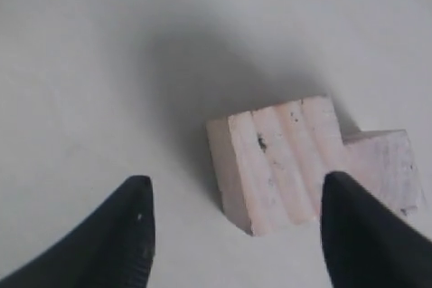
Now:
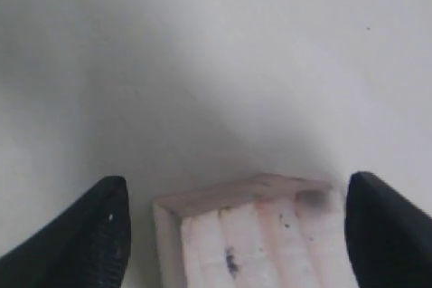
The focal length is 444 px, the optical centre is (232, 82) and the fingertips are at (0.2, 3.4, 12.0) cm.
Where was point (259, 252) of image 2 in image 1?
[279, 136]
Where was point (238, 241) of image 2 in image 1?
[265, 129]
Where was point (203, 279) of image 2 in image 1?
[245, 153]
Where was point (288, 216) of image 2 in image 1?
[297, 113]
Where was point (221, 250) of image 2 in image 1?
[255, 134]
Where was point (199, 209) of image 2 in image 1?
[237, 112]
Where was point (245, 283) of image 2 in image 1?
[271, 155]
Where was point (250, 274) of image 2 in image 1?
[274, 150]
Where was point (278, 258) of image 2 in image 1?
[292, 140]
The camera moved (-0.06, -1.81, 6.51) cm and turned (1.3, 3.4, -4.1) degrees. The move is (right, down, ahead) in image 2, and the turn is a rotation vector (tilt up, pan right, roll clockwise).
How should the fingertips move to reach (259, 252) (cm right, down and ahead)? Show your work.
Match in image 1: (279, 136)
Lens distortion: small
Without the rotation = (279, 136) rotated by (-1.3, -3.4, 4.1) degrees = (248, 148)
Shift in y = 148 - 252 = -104 px
Pixels from centre = 148 - 82 = 66 px
Depth = (focal length * move down - pixels from centre * move ahead) / shift = (444 * (-1.81) - 66 * 6.51) / (-104) = (-803.64 - 429.66) / (-104) = -1233.3 / (-104) = 11.9 cm
Right of the camera = (x - centre x) * depth / focal length = (259 - 232) * 11.9 / 444 = 0.7 cm
Down from the camera = (y - centre y) * depth / focal length = (252 - 82) * 11.9 / 444 = 4.6 cm
From the fingertips = (right, down, depth) - fingertips = (0.7, 4.6, 11.9) - (0.2, 3.4, 12.0) = (0.5, 1.2, -0.1) cm
Would the fingertips close on that exact spot? yes
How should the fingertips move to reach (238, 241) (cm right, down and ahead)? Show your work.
Match in image 1: (265, 129)
Lens distortion: small
Without the rotation = (265, 129) rotated by (-1.3, -3.4, 4.1) degrees = (235, 140)
Shift in y = 140 - 241 = -101 px
Pixels from centre = 140 - 82 = 58 px
Depth = (focal length * move down - pixels from centre * move ahead) / shift = (444 * (-1.81) - 58 * 6.51) / (-101) = (-803.64 - 377.58) / (-101) = -1181.22 / (-101) = 11.7 cm
Right of the camera = (x - centre x) * depth / focal length = (238 - 232) * 11.7 / 444 = 0.2 cm
Down from the camera = (y - centre y) * depth / focal length = (241 - 82) * 11.7 / 444 = 4.2 cm
From the fingertips = (right, down, depth) - fingertips = (0.2, 4.2, 11.7) - (0.2, 3.4, 12.0) = (0.0, 0.8, -0.3) cm
Would the fingertips close on that exact spot? yes
